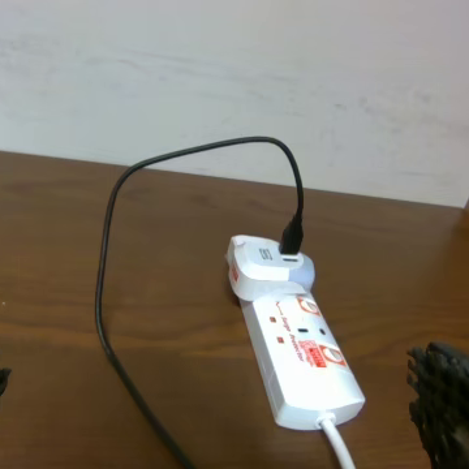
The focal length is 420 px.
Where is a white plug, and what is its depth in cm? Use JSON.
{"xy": [314, 395], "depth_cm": 26.8}
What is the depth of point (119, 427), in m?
0.257
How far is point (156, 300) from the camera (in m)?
0.365
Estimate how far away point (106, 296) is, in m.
0.360
